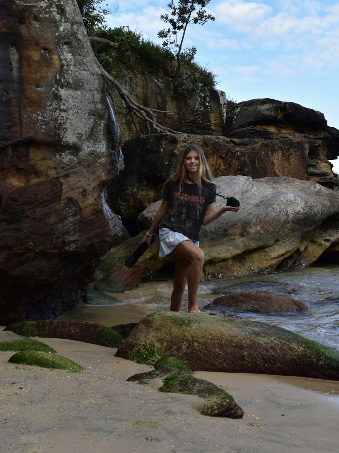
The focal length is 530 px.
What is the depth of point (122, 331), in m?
4.703
